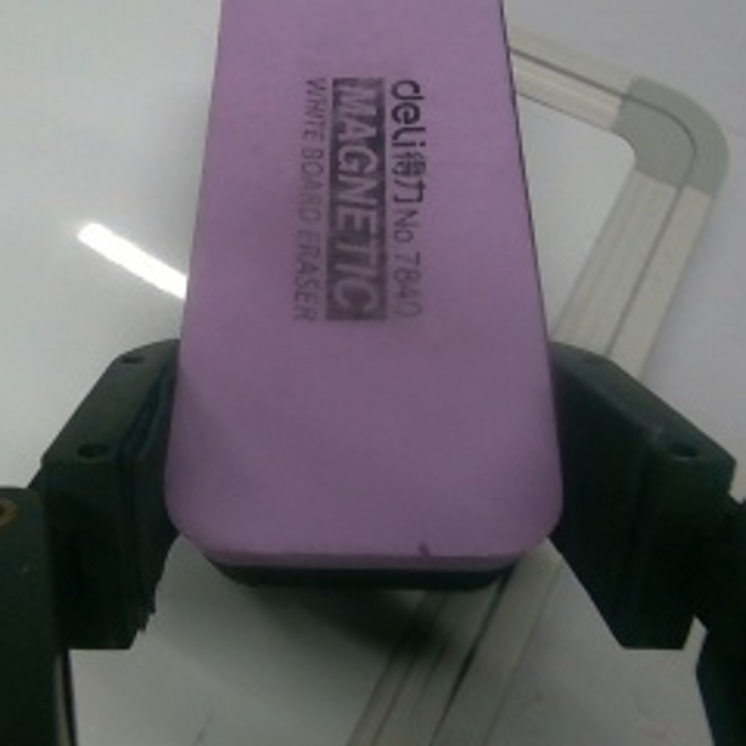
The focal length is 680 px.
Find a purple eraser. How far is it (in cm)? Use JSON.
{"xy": [362, 446], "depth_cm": 8.3}
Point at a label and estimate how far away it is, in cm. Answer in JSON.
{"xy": [362, 119], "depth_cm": 10.2}
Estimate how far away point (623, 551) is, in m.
0.076
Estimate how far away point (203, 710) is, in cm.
10.3
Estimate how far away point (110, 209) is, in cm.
14.3
